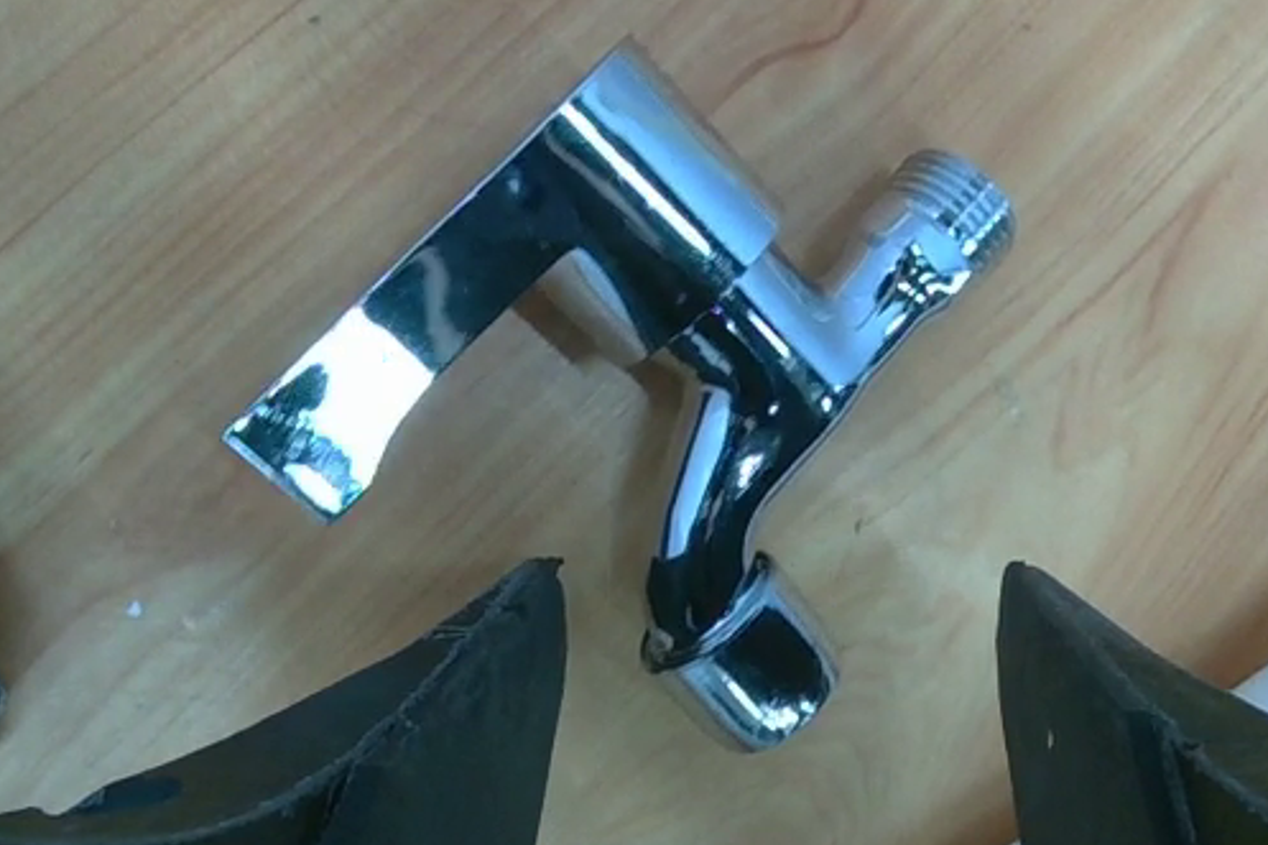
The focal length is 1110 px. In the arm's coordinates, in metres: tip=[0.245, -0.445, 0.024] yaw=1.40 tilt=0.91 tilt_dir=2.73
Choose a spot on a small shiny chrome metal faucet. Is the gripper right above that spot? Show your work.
Small shiny chrome metal faucet: at (623, 215)
Going straight down, the gripper lands at: (779, 583)
Gap right in the picture ~ -0.024 m
Gap up in the picture ~ 0.046 m
Picture right, in the arm's axes = (cos(yaw), sin(yaw)) = (cos(1.40), sin(1.40)) = (0.170, 0.985)
Picture up, in the arm's axes = (-sin(yaw), cos(yaw)) = (-0.985, 0.170)
Move = gap right * picture right + gap up * picture up = -0.024 * (0.170, 0.985) + 0.046 * (-0.985, 0.170) = (-0.049, -0.016) m
New position = tip + move = (0.245, -0.445) + (-0.049, -0.016) = (0.196, -0.461) m
Length of the move = sqrt((-0.049)**2 + (-0.016)**2) = 0.052 m
Lined up (within 0.02 m)? 0.052 >= 0.02, so no
